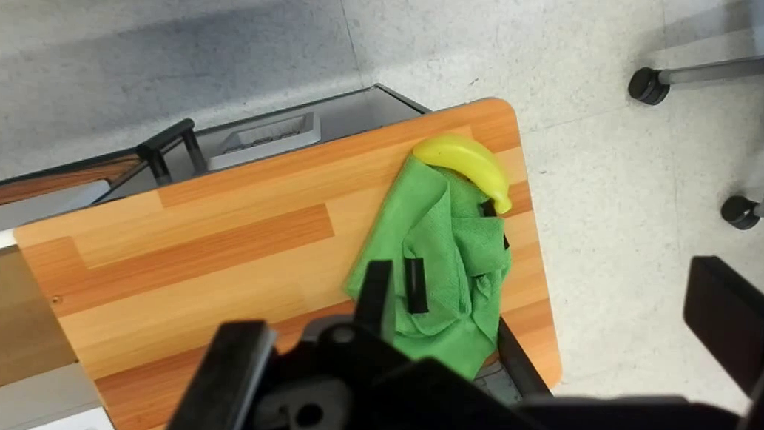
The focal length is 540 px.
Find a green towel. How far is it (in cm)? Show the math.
Location: (433, 227)
Edge pixels: (369, 235), (500, 297)
Size in pixels = √((500 - 369)² + (297 - 235)²) = 145 px
Actual size ≈ 12.8 cm
Distance = focal length · actual size / size in pixels = 540 · 12.8 / 145 = 47.7 cm
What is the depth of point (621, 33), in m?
1.06
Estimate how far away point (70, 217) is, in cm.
41.6
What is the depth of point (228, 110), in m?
0.95
